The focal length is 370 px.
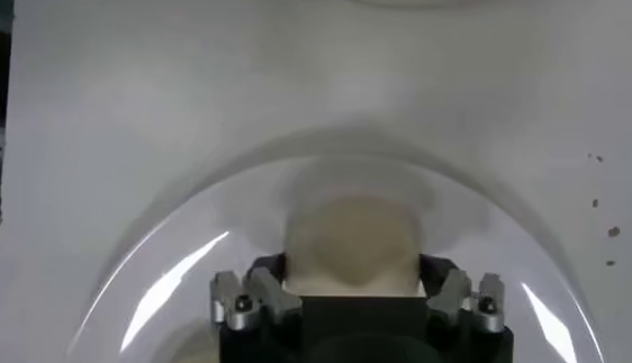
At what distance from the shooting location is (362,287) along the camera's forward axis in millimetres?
224

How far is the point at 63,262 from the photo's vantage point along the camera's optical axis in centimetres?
24.7

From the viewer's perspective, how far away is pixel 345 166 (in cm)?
22.4

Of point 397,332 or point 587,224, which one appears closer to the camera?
point 397,332

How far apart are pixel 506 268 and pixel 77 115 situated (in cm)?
30.1

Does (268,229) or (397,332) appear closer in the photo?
(397,332)

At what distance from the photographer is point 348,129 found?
0.248 meters

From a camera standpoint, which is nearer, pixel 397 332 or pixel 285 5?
pixel 397 332

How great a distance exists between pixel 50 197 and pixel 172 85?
4.29 inches

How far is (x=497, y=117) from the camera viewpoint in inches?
9.56

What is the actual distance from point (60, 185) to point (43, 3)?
13.3 centimetres

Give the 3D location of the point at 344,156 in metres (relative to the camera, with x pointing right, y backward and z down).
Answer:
(0.018, -0.223, -0.015)

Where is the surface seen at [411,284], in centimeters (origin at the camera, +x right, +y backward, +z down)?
(6.0, -23.0, 6.5)

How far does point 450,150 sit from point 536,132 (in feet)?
0.200

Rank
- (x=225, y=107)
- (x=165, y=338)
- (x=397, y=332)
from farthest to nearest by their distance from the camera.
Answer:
(x=225, y=107) > (x=165, y=338) > (x=397, y=332)

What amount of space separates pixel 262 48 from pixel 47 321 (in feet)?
0.739

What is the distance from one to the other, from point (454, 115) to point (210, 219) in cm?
17.3

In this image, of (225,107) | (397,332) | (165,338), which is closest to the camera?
(397,332)

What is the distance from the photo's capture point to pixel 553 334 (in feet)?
0.718

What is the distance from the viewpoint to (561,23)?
0.809 feet

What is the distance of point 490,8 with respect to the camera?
25.1 centimetres

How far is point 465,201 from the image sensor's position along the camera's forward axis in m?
0.222

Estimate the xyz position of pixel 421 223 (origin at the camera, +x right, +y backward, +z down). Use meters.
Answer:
(0.066, -0.227, 0.026)
